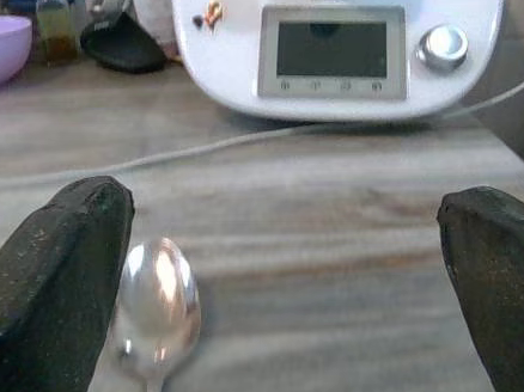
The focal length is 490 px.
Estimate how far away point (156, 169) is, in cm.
36.3
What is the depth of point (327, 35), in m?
0.411
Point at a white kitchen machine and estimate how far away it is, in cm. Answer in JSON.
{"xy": [337, 0], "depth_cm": 41.8}
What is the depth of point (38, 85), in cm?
55.9
